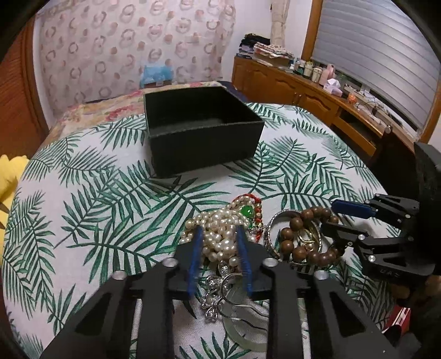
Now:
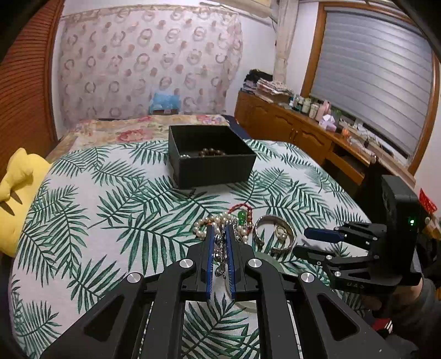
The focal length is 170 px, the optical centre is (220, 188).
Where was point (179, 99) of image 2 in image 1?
[171, 69]
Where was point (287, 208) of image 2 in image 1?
[307, 193]
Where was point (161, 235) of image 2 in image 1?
[135, 253]
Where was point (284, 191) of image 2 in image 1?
[301, 169]
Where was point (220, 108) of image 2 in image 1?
[216, 74]
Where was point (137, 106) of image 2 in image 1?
[127, 82]
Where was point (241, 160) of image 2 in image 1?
[244, 129]
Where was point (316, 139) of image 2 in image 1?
[321, 104]
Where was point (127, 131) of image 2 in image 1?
[116, 109]
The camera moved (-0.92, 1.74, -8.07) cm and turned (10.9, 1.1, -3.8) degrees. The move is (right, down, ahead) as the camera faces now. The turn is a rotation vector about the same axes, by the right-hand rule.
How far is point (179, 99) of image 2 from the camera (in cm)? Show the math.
Match in image 1: (171, 69)
Lens distortion: too large to triangulate
Estimated depth ≈ 185.3 cm
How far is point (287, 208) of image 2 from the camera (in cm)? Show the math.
Match in image 1: (307, 193)
Lens distortion: too large to triangulate
Estimated depth ≈ 27.3 cm
